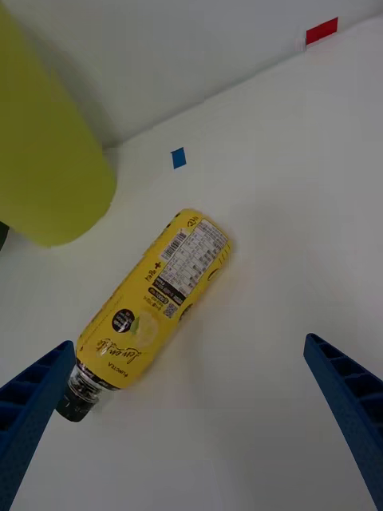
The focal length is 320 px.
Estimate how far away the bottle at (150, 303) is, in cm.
26.6
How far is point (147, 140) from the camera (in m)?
0.483
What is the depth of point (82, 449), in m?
0.274
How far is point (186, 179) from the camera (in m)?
0.400
